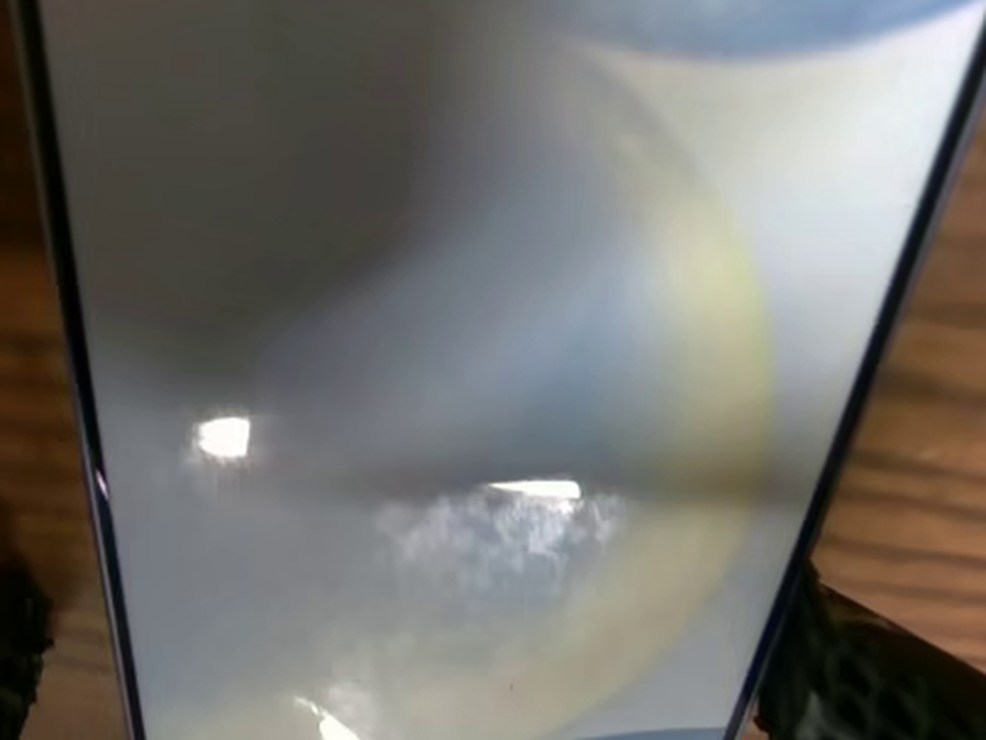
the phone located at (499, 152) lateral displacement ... Right 0.9 centimetres
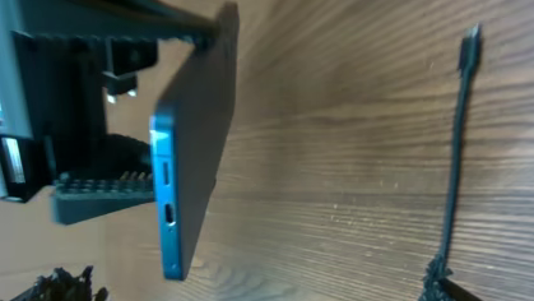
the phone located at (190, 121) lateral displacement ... Left 2.4 centimetres
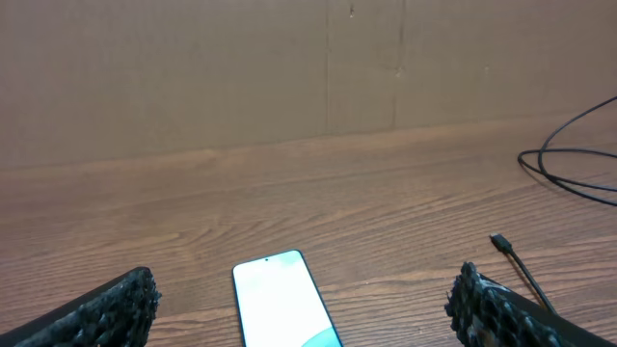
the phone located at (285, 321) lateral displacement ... Left 2.0 centimetres
